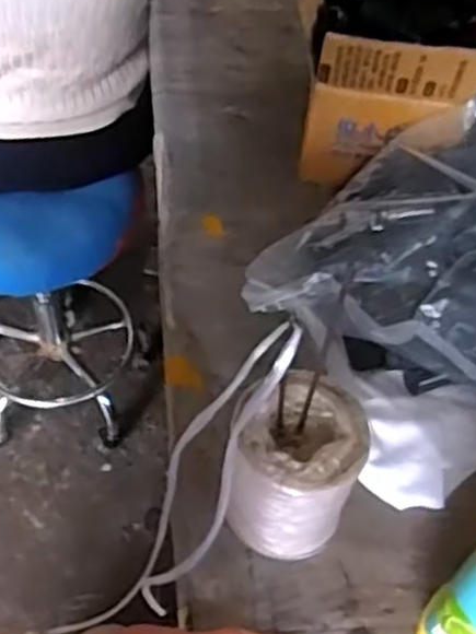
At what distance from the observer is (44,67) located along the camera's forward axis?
0.890 meters

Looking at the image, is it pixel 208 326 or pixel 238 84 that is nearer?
pixel 208 326

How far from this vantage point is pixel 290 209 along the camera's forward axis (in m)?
0.725

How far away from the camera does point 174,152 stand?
2.503ft

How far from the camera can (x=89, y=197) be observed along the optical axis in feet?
3.608

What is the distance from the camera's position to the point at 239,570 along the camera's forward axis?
0.520 m

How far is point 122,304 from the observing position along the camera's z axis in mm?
1470

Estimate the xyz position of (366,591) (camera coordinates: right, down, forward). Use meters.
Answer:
(0.081, 0.176, 0.520)

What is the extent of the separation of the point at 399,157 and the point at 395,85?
53 mm

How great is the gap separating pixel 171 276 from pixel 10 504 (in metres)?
0.863

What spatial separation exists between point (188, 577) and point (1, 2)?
1.966 ft

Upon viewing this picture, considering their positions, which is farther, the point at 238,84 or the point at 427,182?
the point at 238,84

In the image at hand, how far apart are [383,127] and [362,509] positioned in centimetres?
30.7

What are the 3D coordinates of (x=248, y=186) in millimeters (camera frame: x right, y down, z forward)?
(8, -114, 736)

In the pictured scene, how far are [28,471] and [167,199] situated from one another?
84.2cm

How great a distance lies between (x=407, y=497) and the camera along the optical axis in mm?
555

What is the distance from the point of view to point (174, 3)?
892 mm

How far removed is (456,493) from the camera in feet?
1.803

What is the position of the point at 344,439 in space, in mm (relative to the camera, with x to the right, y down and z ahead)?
(58, 70, 461)
